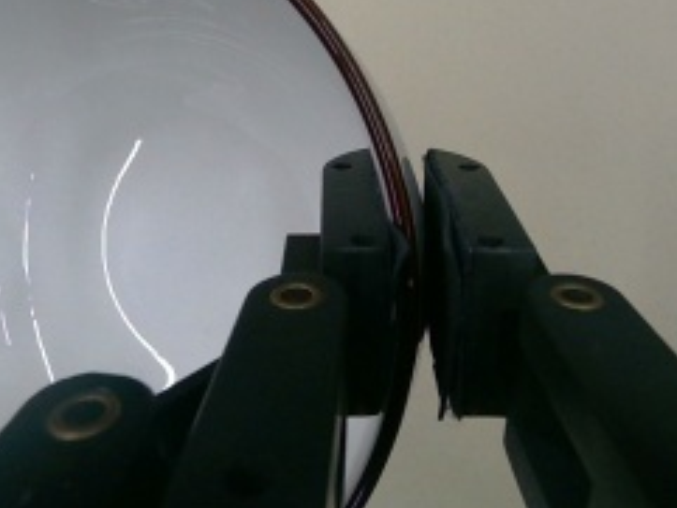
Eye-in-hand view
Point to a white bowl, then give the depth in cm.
(46, 231), 17.9 cm

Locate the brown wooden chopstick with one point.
Brown wooden chopstick not visible

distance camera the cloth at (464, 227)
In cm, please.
Not visible

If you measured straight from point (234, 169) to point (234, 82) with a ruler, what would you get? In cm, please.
2.5 cm

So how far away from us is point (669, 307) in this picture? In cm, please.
25.3 cm

